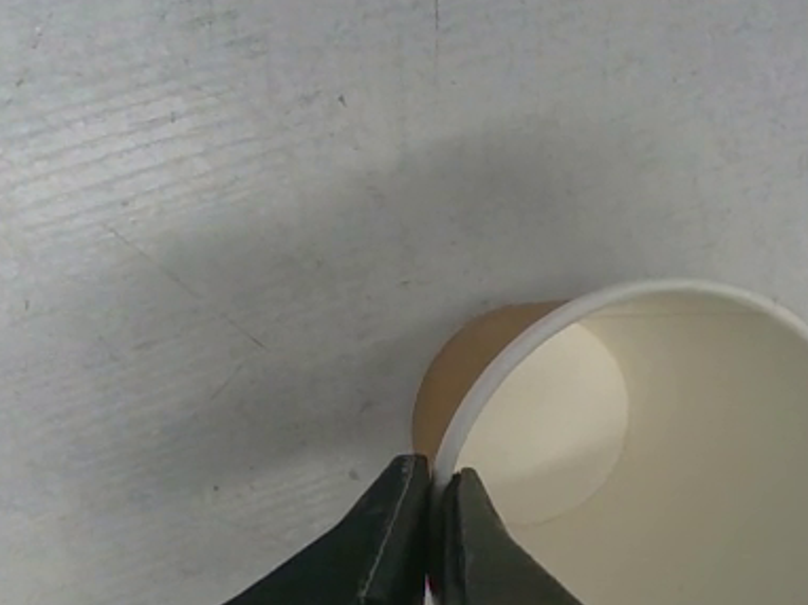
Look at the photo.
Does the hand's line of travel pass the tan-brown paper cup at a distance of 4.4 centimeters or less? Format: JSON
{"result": false}

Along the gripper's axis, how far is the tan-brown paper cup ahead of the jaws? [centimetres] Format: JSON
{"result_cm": 4.2}

